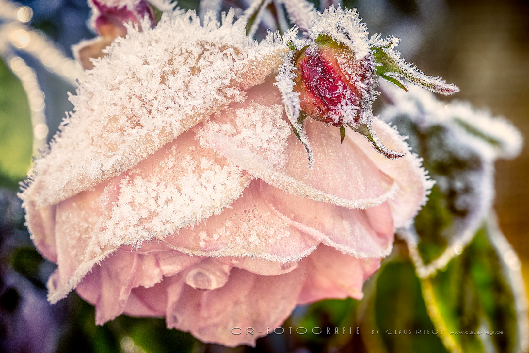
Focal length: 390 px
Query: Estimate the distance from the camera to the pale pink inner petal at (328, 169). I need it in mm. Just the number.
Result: 73
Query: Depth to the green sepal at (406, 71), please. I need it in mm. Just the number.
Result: 65
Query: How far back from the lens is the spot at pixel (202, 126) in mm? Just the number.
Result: 70
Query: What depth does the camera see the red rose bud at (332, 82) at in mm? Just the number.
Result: 65
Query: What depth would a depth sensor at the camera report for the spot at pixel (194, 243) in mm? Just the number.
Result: 74
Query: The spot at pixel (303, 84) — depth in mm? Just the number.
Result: 67
